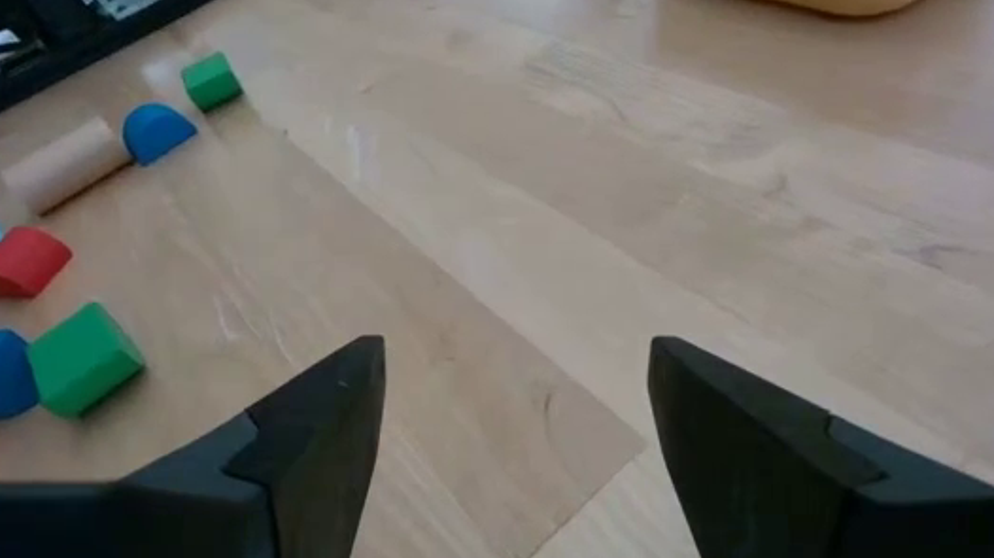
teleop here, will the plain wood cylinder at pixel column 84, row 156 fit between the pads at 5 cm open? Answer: Yes
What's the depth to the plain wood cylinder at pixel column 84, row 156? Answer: 34.5 cm
